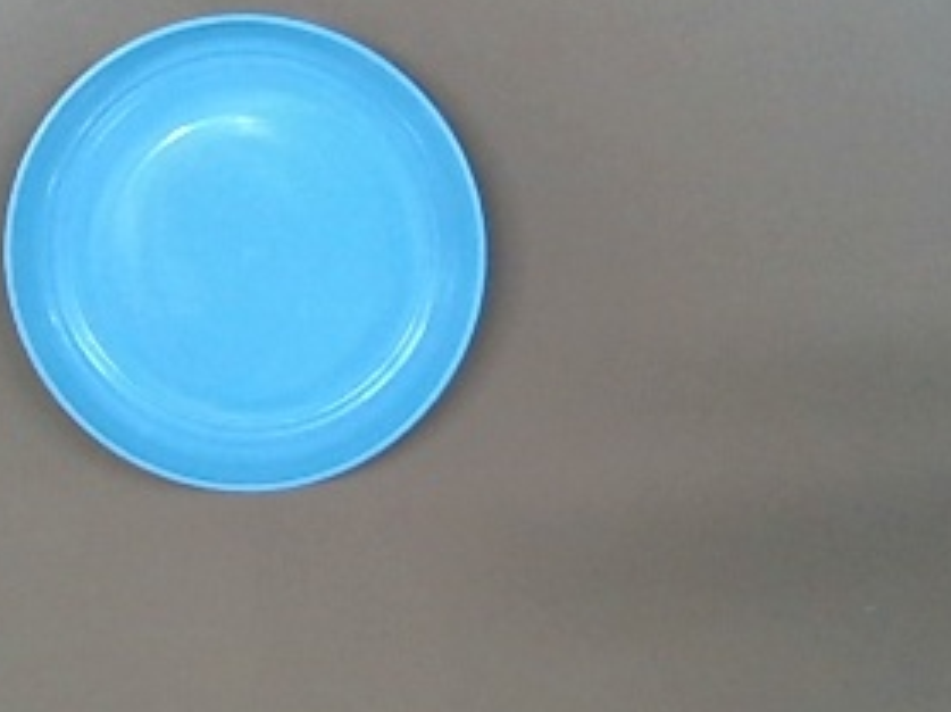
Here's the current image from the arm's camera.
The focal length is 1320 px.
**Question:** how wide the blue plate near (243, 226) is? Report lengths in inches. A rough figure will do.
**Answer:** 8 inches

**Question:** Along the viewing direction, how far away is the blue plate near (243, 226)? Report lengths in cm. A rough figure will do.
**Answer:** 56 centimetres

